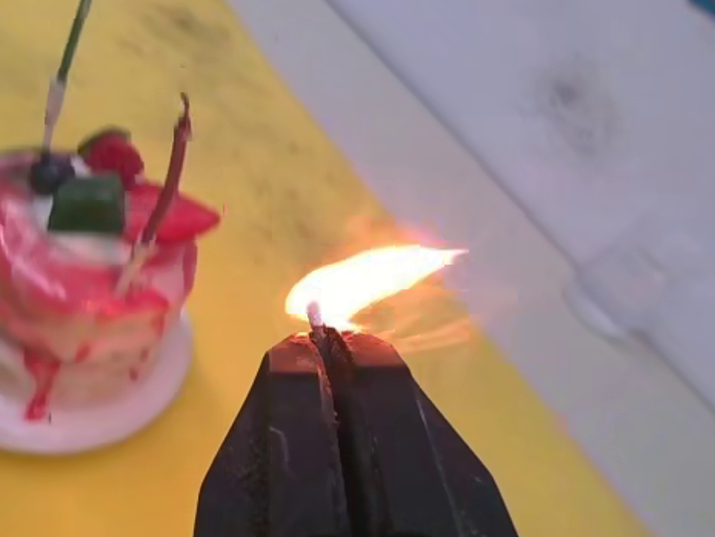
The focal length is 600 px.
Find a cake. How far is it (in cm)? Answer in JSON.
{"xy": [68, 266], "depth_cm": 17.7}
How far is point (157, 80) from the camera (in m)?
0.43
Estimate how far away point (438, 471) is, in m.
0.07
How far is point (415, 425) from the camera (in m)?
0.07
